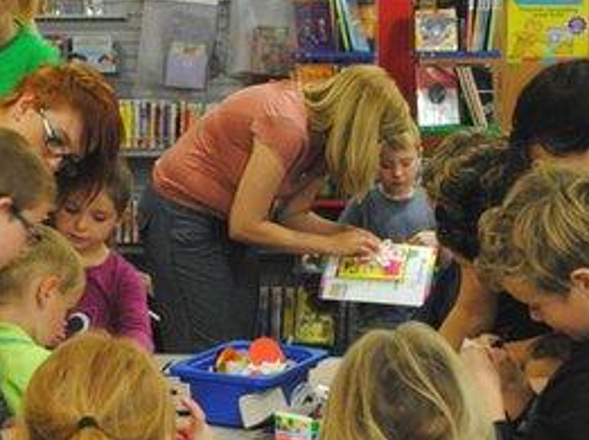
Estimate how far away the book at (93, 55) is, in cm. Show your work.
Opposite edges: (68, 55), (117, 54)
Actual size ≈ 24.4 cm
Apparent size = √((117 - 68)² + (55 - 54)²) = 49 px
Focal length ≈ 1410 px
Distance = focal length × actual size / apparent size = 1410 × 24.4 / 49 = 702.1 cm
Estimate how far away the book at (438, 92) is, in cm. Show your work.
Opposite edges: (438, 64), (438, 127)
Actual size ≈ 28.1 cm
Apparent size = 127 - 64 = 63 px
Distance = focal length × actual size / apparent size = 1410 × 28.1 / 63 = 628.9 cm
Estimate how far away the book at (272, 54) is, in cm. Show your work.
Opposite edges: (272, 26), (272, 76)
Actual size ≈ 24.4 cm
Apparent size = 76 - 26 = 50 px
Distance = focal length × actual size / apparent size = 1410 × 24.4 / 50 = 688.1 cm
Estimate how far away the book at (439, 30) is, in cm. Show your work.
Opposite edges: (414, 32), (458, 32)
Actual size ≈ 19.9 cm
Apparent size = 458 - 414 = 44 px
Distance = focal length × actual size / apparent size = 1410 × 19.9 / 44 = 637.7 cm
